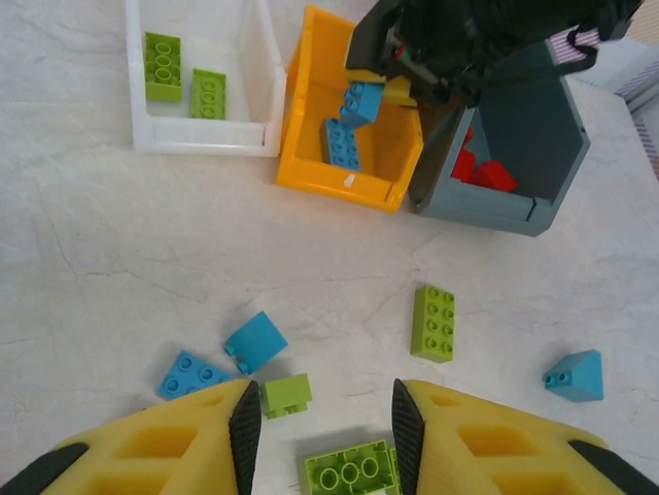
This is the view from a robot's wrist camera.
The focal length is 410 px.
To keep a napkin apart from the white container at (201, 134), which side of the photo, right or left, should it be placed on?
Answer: right
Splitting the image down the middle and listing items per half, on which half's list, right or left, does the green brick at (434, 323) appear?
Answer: right
